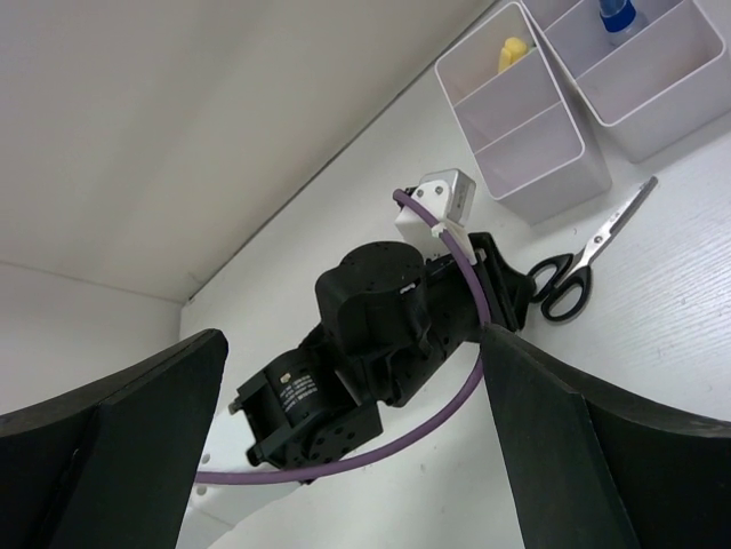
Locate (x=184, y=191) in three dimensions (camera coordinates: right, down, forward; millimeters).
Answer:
(-347, -163, 850)

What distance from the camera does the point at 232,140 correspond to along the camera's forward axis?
0.775 m

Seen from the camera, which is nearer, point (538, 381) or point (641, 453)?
point (641, 453)

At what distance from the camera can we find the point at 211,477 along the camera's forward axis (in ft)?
0.934

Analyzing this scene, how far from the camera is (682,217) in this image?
0.378 meters

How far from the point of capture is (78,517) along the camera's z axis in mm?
75

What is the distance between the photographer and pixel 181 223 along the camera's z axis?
920mm

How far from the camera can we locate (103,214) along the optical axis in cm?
86.2

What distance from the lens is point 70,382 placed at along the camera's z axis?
2.952ft

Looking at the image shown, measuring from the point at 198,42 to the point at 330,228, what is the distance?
12.90 inches

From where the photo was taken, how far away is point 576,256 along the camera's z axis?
433 millimetres

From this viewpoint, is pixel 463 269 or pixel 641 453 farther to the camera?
pixel 463 269

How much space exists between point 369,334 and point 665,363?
9.68 inches

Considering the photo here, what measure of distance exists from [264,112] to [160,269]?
486 mm

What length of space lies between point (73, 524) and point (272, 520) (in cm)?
64.2

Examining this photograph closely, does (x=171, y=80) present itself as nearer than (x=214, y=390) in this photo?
No

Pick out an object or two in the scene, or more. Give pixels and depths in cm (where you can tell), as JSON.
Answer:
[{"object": "blue-capped bottle", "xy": [620, 14]}, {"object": "scissors", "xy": [583, 269], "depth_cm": 42.2}]

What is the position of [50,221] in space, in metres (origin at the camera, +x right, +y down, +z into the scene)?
(-0.608, -0.108, 0.856)
